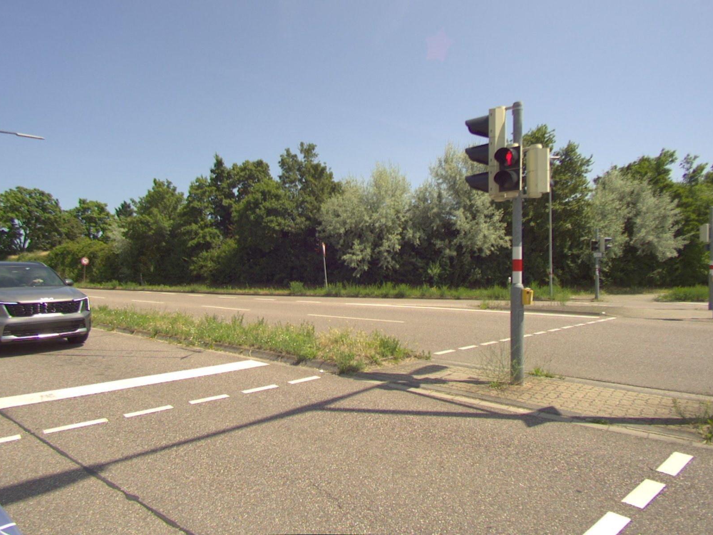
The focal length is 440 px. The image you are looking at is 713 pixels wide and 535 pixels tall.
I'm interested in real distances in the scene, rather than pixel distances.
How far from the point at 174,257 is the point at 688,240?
113 ft

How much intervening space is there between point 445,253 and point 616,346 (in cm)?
1784

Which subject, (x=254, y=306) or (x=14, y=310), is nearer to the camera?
(x=14, y=310)

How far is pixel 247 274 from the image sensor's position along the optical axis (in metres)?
32.0

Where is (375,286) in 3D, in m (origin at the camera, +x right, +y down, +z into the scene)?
(1.18, 1.18, 27.93)

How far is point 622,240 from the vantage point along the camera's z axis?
26601 mm

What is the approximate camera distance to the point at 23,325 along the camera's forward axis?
747 centimetres

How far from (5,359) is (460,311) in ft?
40.0

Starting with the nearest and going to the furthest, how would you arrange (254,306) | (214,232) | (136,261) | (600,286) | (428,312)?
(428,312)
(254,306)
(600,286)
(214,232)
(136,261)

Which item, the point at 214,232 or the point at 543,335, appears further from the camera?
the point at 214,232

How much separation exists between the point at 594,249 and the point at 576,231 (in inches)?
61.3

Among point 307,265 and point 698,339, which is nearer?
point 698,339

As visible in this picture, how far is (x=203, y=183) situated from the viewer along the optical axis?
116ft

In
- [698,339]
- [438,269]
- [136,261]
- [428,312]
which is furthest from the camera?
[136,261]

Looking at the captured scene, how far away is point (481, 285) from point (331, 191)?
11.7 m

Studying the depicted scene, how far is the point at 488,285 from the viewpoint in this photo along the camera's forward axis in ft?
88.2

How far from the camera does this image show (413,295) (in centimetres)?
2350

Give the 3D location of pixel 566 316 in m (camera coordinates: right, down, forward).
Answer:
(6.09, 1.39, 13.51)

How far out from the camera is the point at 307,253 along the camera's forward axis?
30.3 metres

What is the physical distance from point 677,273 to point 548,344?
2639 centimetres

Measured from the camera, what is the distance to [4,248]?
2448 inches

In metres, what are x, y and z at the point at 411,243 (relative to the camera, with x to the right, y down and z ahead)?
(3.30, -1.40, 27.33)

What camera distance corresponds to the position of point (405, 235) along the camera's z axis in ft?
89.0
